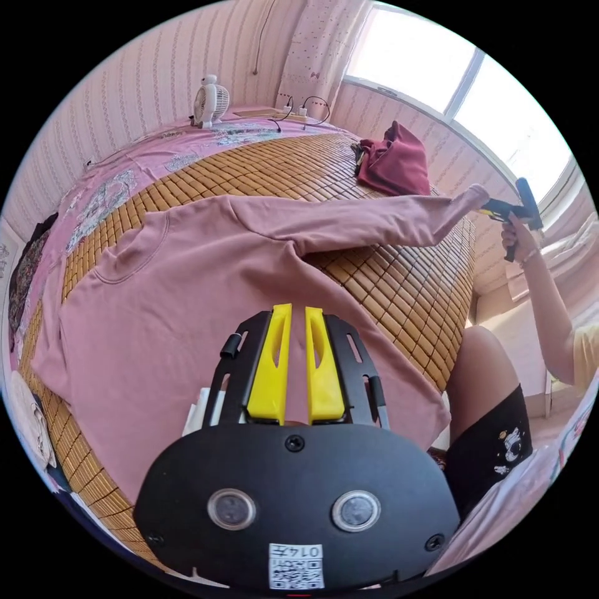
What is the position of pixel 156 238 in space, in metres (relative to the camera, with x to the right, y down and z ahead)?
(-0.256, -0.116, 0.227)

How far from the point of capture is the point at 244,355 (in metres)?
0.08

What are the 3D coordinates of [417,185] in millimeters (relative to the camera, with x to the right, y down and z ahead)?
(357, -375, 401)

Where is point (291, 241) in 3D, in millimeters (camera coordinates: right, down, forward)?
(-18, -98, 255)

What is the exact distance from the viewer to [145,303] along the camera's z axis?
186 millimetres

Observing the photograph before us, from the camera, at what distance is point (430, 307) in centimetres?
29.8

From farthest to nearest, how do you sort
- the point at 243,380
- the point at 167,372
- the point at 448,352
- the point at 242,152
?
the point at 242,152, the point at 448,352, the point at 167,372, the point at 243,380

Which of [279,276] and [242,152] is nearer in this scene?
[279,276]

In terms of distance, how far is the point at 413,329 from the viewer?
0.27 m

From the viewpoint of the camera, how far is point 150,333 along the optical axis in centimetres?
17.4

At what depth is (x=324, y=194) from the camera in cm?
36.6

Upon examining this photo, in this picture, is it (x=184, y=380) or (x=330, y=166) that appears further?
(x=330, y=166)

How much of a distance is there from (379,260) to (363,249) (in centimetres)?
3.8

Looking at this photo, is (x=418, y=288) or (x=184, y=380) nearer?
(x=184, y=380)

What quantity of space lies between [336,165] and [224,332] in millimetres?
574

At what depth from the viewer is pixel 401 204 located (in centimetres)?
30.6

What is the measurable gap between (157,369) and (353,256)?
0.35 m

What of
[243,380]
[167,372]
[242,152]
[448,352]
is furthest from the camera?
[242,152]

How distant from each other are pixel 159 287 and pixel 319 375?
253 mm

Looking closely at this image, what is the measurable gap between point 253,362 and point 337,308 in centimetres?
17.1

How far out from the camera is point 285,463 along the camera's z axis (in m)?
0.04

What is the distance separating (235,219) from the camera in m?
0.27

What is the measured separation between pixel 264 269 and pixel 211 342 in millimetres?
118
